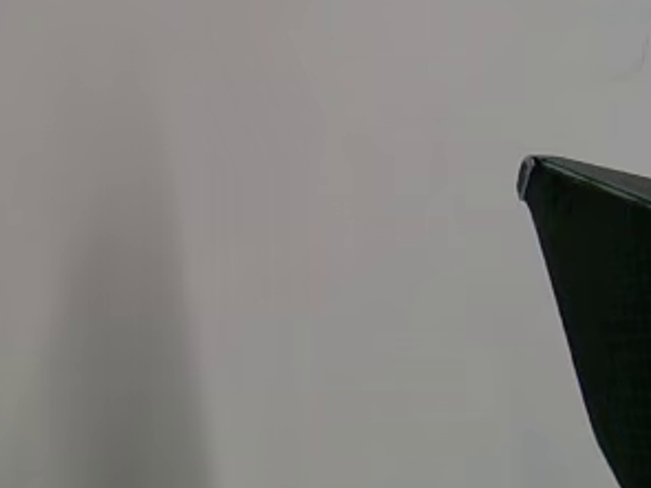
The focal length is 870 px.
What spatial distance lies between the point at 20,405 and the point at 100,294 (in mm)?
27

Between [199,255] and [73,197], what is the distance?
0.028 metres

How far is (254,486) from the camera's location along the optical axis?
0.162 metres

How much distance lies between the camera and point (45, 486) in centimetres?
14.3

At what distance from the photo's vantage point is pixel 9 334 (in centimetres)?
15.1

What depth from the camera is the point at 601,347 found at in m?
0.091

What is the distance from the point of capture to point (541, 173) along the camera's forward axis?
0.102m

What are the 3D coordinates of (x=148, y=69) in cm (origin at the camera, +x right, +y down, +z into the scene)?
(-4.0, -4.0, 19.8)

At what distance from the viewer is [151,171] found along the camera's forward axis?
185mm

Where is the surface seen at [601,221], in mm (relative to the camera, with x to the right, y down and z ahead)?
(26, -2, 90)

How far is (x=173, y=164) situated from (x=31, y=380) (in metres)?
0.059

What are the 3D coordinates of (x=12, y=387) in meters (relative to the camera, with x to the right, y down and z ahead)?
(-0.053, 0.025, 0.147)

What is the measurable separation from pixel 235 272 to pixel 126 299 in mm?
25

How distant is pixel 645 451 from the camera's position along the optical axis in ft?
0.277

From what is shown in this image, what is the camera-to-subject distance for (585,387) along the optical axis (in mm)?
95

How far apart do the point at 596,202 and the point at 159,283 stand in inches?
3.98

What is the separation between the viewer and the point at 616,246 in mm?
87
